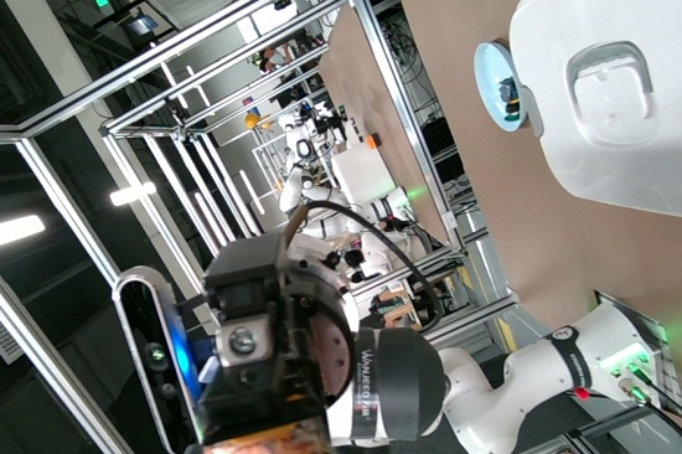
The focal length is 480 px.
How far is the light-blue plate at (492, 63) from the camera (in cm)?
97.6
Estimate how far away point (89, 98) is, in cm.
135.8
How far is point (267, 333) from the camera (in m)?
0.147
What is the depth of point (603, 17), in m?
0.405
